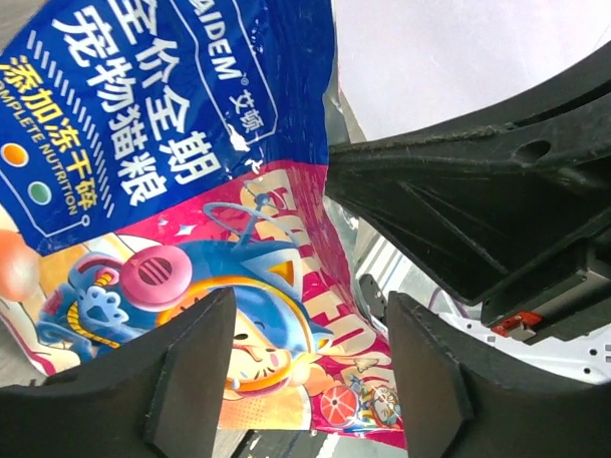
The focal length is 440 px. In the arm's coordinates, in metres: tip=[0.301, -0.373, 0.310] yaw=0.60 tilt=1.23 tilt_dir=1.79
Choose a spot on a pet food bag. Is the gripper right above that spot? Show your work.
Pet food bag: at (114, 150)
Where the gripper would land: (164, 304)
Error right in the image ≈ -0.037 m
Error up in the image ≈ 0.066 m
Image right, in the arm's axes = (cos(yaw), sin(yaw)) = (cos(0.60), sin(0.60)) = (0.825, 0.565)
Image up, in the arm's axes = (-sin(yaw), cos(yaw)) = (-0.565, 0.825)
Move = error right × image right + error up × image up = -0.037 × (0.825, 0.565) + 0.066 × (-0.565, 0.825) = (-0.068, 0.034) m
Goal = tip + move = (0.301, -0.373) + (-0.068, 0.034) = (0.233, -0.339) m
Distance to move = √((-0.068)² + 0.034²) = 0.076 m
Lined up (within 0.02 m)? 0.076 ≥ 0.02, so no
